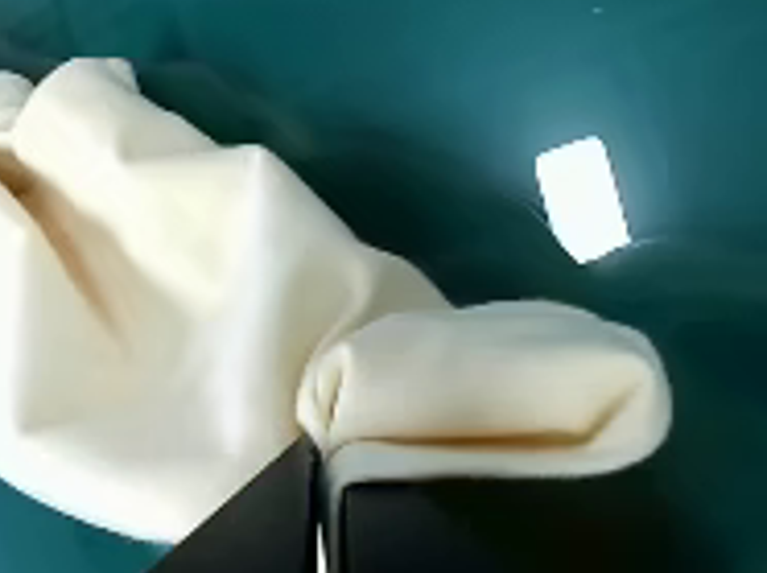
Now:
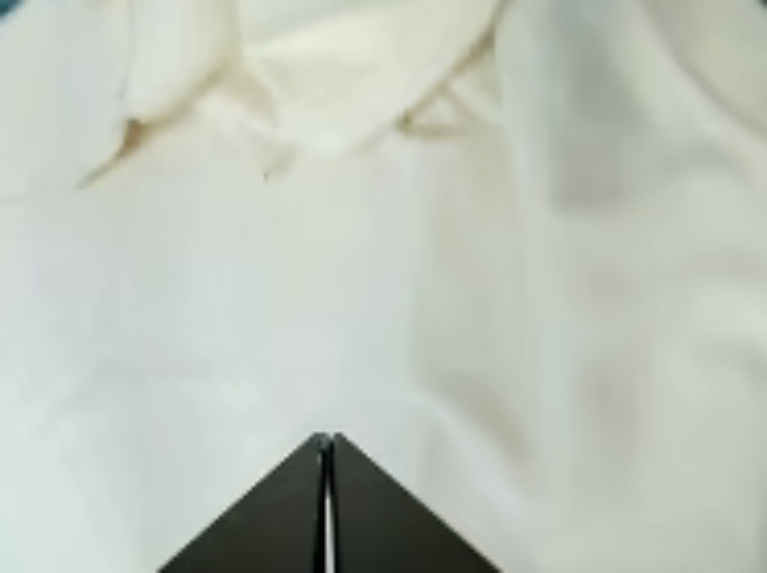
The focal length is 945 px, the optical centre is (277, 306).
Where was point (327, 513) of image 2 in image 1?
on the gripper
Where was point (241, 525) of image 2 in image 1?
on the gripper
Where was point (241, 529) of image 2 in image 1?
on the gripper
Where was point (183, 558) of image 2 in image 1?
on the gripper
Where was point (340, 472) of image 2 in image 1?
on the gripper
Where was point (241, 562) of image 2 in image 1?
on the gripper
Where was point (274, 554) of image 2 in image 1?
on the gripper
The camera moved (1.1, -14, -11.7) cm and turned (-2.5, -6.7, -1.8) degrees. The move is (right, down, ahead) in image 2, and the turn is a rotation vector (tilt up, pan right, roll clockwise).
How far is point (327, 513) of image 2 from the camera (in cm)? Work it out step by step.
Match in image 1: it moves with the camera, so can't triangulate
Estimated depth ≈ 14.2 cm
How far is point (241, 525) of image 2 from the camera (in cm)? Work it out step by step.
Match in image 1: it moves with the camera, so can't triangulate
Estimated depth ≈ 12.6 cm
